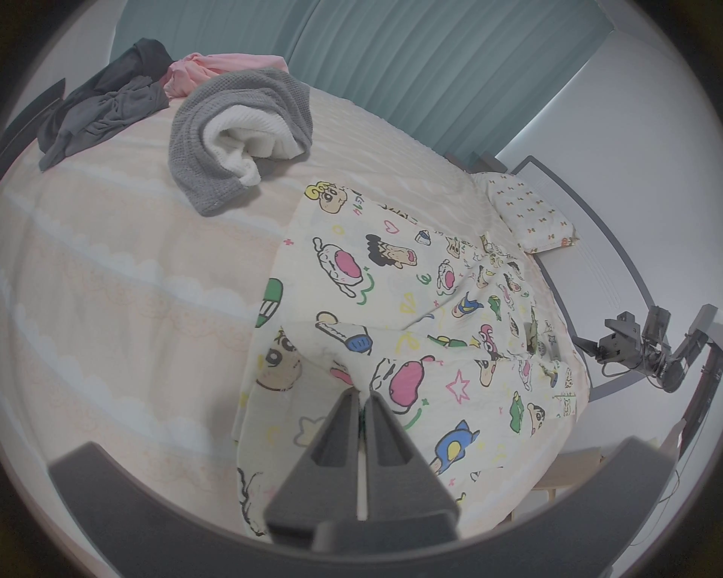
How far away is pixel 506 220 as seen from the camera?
812 millimetres

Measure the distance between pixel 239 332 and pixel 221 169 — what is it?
12.5 centimetres

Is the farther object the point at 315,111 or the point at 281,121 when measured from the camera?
the point at 315,111

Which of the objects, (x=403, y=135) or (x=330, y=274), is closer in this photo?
(x=330, y=274)

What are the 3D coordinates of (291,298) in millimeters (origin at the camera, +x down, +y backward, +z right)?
(6, -126, -46)

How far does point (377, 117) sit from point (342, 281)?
1.089m

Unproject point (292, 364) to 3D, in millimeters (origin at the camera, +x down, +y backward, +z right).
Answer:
(42, -101, -38)

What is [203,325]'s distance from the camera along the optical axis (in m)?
0.093

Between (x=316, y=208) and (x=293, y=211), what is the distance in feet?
0.077

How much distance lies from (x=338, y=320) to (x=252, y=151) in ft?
0.563

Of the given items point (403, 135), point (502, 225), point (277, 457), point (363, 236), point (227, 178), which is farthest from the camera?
point (403, 135)

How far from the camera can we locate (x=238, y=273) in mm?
119

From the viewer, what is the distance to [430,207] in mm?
340

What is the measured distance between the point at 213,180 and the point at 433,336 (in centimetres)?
22.1

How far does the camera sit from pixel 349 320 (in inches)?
5.40

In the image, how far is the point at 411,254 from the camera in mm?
214

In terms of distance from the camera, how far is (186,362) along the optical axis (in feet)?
0.257

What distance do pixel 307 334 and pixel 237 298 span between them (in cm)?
5.1

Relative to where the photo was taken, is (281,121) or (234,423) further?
(281,121)

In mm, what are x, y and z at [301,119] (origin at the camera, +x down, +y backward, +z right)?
(-206, -186, -71)

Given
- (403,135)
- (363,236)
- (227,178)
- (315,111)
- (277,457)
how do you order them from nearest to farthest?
1. (277,457)
2. (227,178)
3. (363,236)
4. (315,111)
5. (403,135)

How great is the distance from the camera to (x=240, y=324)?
0.341 ft

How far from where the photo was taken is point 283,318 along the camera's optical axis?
11.6 cm
